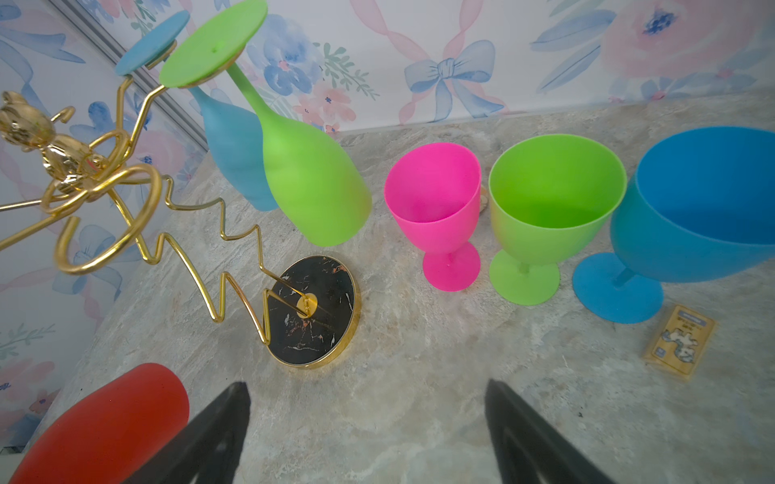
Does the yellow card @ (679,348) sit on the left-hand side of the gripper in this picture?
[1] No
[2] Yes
1
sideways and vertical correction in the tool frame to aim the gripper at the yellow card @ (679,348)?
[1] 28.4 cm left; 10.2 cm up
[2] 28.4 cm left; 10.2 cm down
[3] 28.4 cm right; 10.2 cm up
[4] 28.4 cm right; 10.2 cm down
4
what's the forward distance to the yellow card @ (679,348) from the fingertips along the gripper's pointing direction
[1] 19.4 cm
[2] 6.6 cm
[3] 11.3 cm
3
